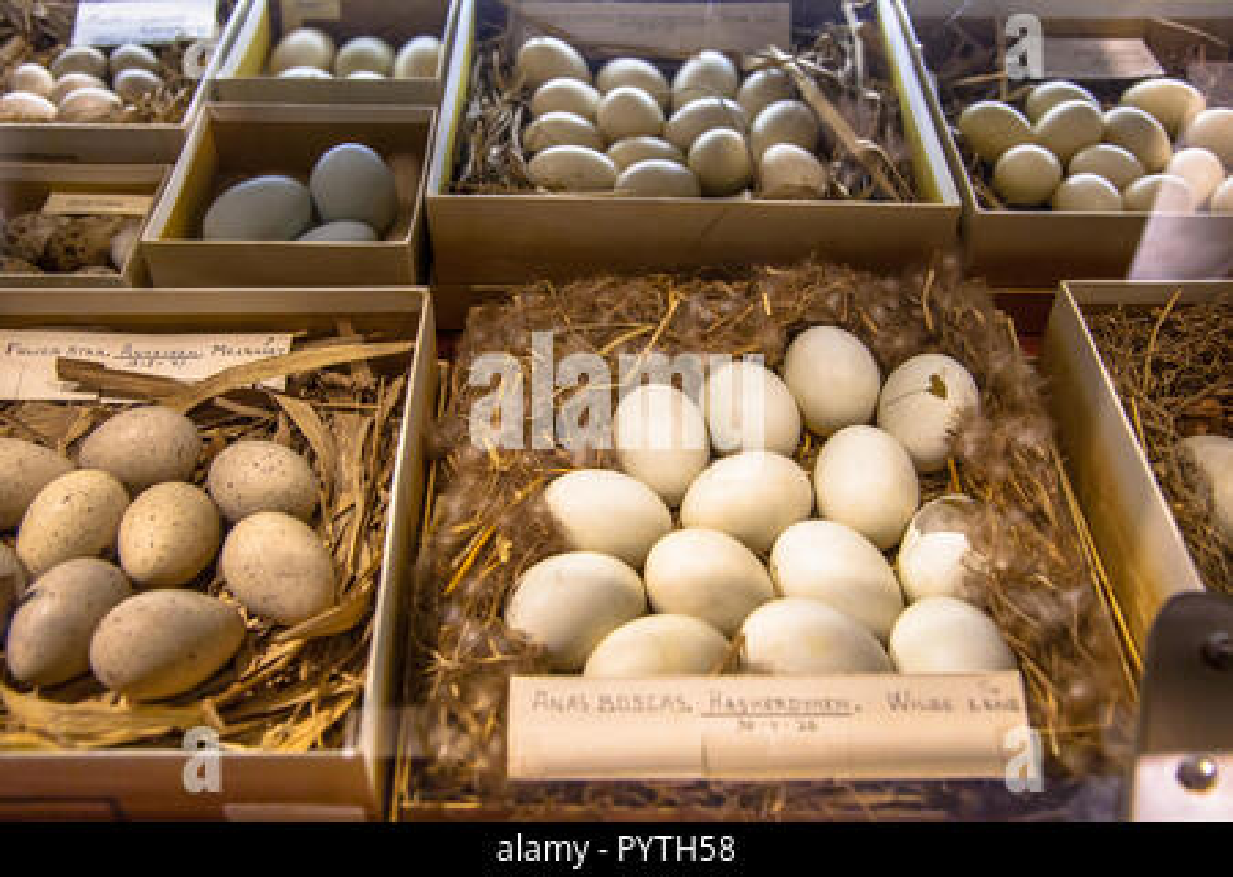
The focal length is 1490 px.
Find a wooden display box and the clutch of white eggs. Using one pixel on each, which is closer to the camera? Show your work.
Wooden display box: at (286, 154), depth ≈ 83.1 cm
Clutch of white eggs: at (768, 530), depth ≈ 61.8 cm
Depths: 61.8 < 83.1
Closer to the camera: clutch of white eggs
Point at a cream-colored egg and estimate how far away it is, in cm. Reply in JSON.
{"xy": [809, 642], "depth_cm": 55.7}
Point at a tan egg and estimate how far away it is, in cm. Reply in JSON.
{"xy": [574, 168], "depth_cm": 79.7}
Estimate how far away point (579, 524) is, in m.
0.609
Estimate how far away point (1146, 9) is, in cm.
89.7
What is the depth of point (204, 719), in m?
0.555
